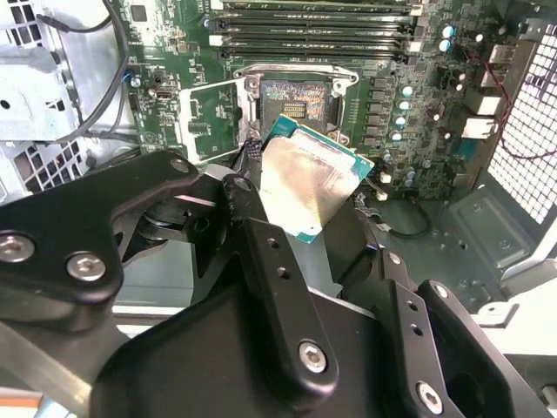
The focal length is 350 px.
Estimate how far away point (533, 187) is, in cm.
23.5
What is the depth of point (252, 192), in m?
0.12
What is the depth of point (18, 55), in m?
0.21
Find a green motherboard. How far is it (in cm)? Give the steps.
Location: (374, 74)
Edges: (130, 99), (463, 99)
Size in the image = 463 − 130 = 333 px
Actual size ≈ 28.4 cm
Depth = focal length × actual size / size in the image = 350 × 28.4 / 333 = 29.8 cm
